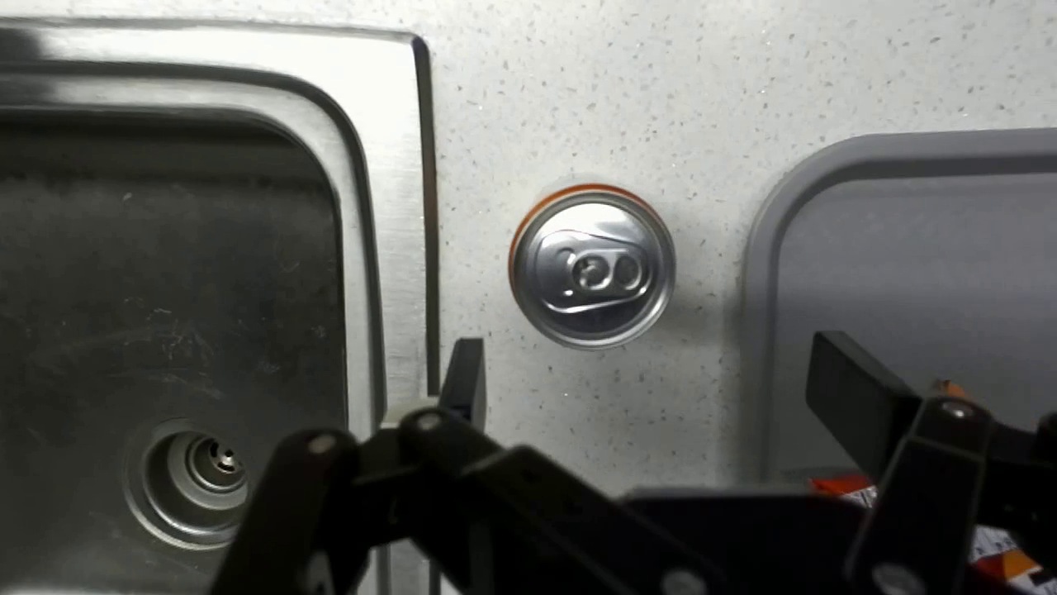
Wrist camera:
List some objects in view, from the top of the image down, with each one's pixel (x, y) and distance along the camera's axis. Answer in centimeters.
stainless steel sink: [217, 241]; 43.9 cm
gray plastic tray: [936, 253]; 29.2 cm
silver soda can: [592, 266]; 19.9 cm

